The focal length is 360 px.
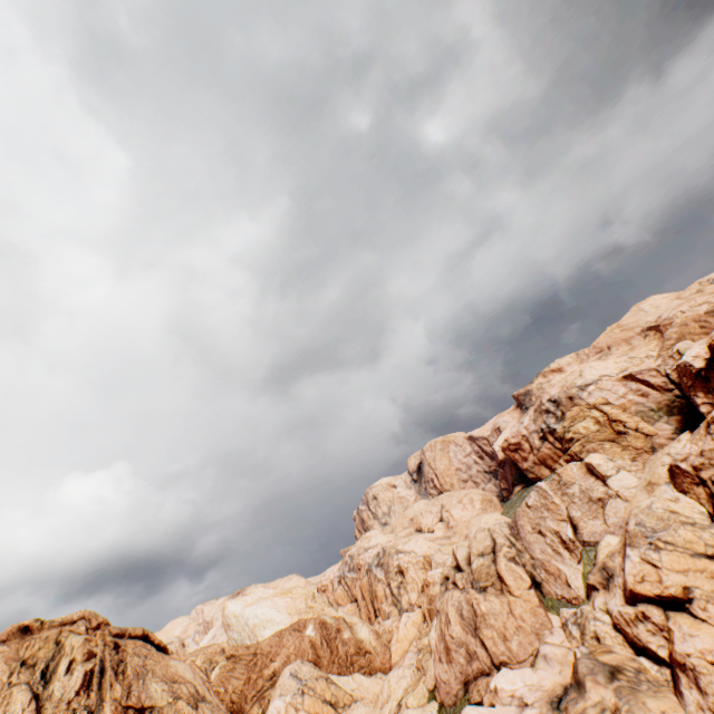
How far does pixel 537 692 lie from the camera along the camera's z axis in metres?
22.5

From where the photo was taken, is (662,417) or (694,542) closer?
(694,542)

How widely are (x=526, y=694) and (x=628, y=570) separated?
10.3 metres

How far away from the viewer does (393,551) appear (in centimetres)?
7556

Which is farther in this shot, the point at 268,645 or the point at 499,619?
the point at 268,645

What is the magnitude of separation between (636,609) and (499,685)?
10.5m

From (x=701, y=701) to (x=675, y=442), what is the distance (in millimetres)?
16944

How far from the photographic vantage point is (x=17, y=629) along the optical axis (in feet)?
120

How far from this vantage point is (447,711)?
28609mm

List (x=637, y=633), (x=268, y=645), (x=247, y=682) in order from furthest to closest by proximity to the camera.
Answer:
(x=268, y=645) > (x=247, y=682) > (x=637, y=633)

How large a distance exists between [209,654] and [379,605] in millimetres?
34163

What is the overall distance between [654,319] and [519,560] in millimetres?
74711

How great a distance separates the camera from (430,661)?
109 feet

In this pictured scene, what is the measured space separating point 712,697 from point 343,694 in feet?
127

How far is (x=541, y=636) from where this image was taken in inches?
1027

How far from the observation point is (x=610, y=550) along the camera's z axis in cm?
2630

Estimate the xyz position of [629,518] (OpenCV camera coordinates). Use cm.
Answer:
(1872, 1106, 2450)

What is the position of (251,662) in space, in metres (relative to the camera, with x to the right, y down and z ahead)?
(-13.71, 39.69, 46.44)

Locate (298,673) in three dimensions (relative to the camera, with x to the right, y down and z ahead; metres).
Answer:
(-6.94, 37.46, 42.28)

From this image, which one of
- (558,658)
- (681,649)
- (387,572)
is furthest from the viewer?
(387,572)

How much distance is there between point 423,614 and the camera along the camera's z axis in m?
55.5

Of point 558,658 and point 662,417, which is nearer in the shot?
point 558,658

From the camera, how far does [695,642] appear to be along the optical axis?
60.5ft
